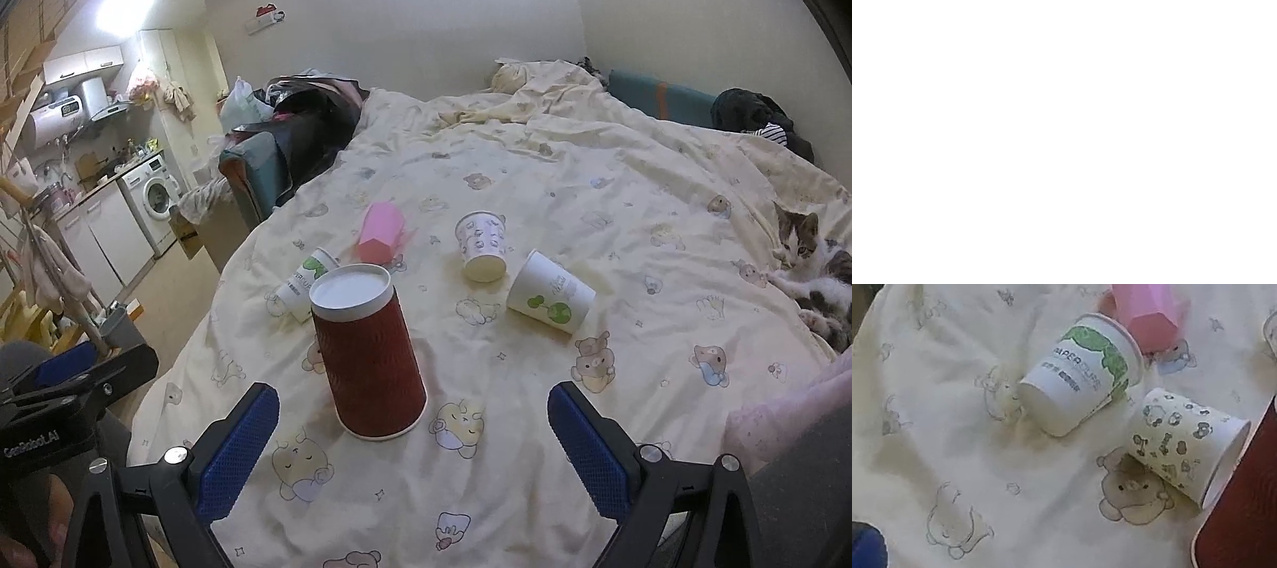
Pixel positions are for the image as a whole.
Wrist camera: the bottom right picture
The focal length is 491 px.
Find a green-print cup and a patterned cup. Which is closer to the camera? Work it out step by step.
Green-print cup: at (1082, 376), depth ≈ 36.2 cm
Patterned cup: at (1189, 444), depth ≈ 31.4 cm
Depths: 31.4 < 36.2
Closer: patterned cup
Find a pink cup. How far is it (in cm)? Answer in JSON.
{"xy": [1145, 297], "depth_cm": 46.4}
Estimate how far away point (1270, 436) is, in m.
0.23
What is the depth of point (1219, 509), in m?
0.27
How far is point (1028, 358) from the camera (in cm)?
44.3
